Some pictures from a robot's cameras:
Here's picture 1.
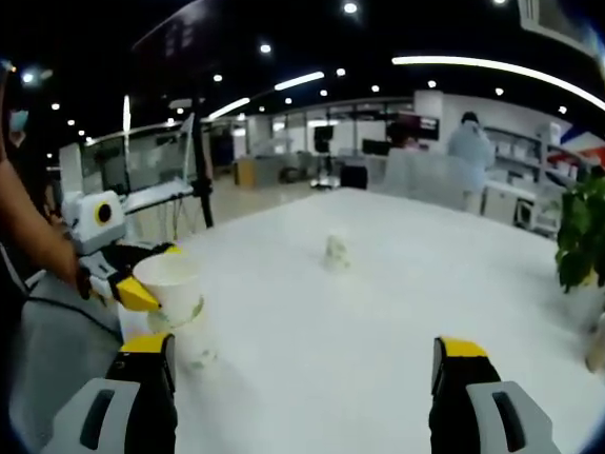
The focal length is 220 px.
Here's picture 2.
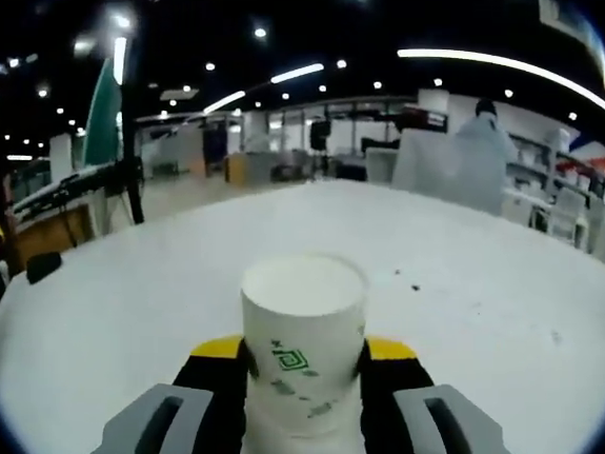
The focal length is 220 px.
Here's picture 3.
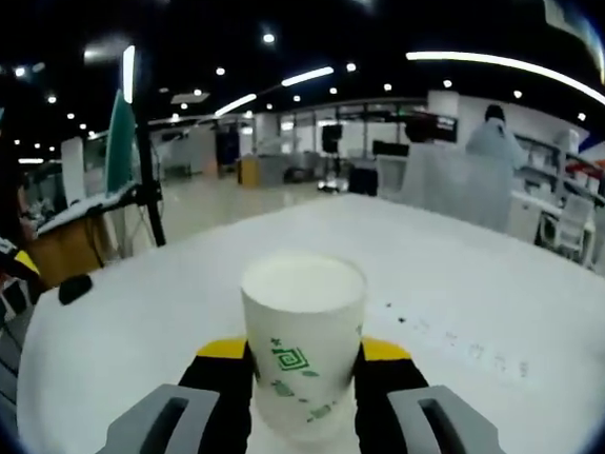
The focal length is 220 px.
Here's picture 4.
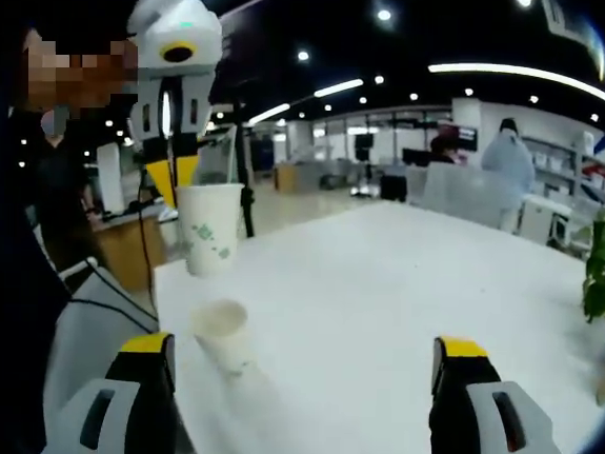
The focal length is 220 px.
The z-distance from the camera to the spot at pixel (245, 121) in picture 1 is 547.1cm.
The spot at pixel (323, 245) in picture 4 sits 69.1cm from the camera.
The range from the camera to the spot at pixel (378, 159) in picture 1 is 201.0cm.
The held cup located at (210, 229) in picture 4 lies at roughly 17.9cm from the camera.
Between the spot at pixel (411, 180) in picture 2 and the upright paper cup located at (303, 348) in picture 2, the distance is 83.3cm.
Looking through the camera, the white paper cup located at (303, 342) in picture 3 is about 7.0cm away.
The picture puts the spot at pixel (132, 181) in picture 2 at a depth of 46.9cm.
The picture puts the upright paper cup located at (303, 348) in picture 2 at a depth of 7.0cm.
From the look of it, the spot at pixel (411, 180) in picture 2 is 75.9cm from the camera.
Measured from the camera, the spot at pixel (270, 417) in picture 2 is 8.3cm away.
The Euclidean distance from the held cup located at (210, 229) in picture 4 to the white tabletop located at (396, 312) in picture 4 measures 35.5cm.
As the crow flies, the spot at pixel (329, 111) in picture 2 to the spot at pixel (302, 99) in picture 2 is 77.3cm.
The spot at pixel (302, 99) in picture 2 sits 511.5cm from the camera.
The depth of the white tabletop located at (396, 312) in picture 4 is 37.0cm.
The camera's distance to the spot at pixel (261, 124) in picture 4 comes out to 579.5cm.
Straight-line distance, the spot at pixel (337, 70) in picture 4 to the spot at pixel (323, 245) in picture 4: 446.8cm.
